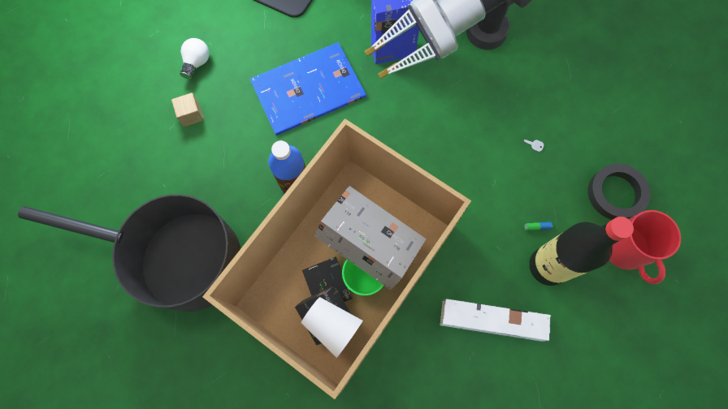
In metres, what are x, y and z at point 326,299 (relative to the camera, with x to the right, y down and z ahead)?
(-0.065, 0.164, 0.882)

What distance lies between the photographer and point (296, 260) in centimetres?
99.4

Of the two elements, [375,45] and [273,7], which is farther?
[273,7]

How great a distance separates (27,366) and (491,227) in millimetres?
911

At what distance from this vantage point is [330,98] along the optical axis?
108.6 centimetres

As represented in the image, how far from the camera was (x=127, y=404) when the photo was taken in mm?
925

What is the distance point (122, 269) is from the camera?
2.972 feet

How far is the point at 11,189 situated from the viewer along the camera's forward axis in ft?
3.435

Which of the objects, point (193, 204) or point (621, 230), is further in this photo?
point (193, 204)

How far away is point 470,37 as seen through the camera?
112.1 centimetres

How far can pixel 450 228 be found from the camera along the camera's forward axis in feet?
2.746

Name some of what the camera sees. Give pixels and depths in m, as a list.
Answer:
- bulb (192, 56): 1.078 m
- mug (651, 240): 0.979 m
- pot (162, 249): 1.003 m

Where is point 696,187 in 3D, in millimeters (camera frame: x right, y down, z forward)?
(667, -33, 1030)

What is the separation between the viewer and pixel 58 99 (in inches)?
43.53

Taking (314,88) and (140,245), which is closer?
(140,245)

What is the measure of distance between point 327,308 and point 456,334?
0.884ft

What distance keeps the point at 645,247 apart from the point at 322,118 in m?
0.691

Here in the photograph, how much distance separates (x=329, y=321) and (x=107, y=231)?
42.4cm
